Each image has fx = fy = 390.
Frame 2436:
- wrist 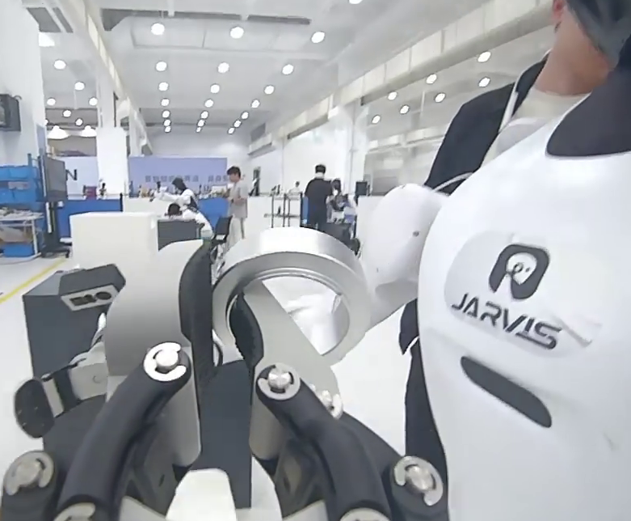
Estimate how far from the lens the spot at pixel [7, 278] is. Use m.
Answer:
4.51
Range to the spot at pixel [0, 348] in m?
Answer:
2.53
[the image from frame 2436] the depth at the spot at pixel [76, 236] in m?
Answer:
1.12
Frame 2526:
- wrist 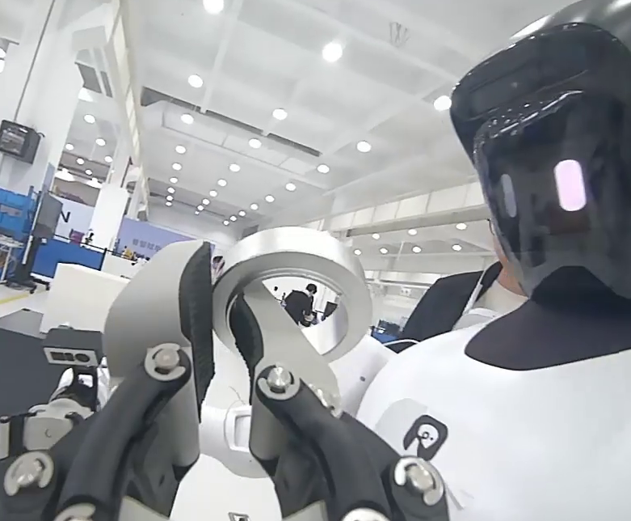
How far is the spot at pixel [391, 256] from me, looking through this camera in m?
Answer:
8.85
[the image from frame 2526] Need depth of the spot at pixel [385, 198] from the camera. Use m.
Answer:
8.80
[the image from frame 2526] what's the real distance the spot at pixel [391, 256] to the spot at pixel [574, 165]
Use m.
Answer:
8.64
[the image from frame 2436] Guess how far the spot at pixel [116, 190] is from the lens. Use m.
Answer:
6.83
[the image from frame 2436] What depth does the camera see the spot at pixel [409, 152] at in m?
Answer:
8.58
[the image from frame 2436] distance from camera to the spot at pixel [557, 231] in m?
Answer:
0.24
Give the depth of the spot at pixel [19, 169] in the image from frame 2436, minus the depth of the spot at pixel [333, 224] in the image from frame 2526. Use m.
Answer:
-4.11
